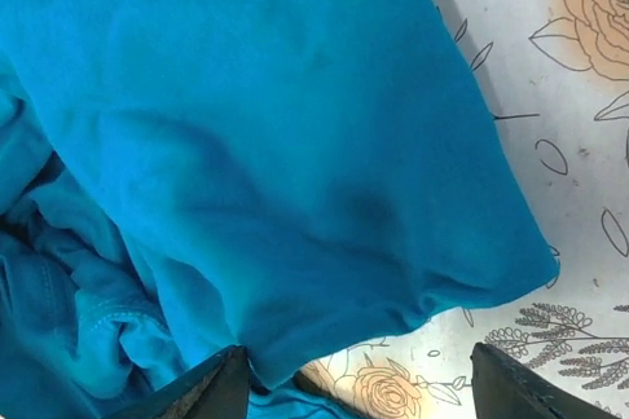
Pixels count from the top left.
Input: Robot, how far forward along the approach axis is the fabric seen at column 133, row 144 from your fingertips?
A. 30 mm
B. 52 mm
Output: B. 52 mm
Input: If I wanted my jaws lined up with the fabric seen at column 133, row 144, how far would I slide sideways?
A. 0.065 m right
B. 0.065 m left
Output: B. 0.065 m left
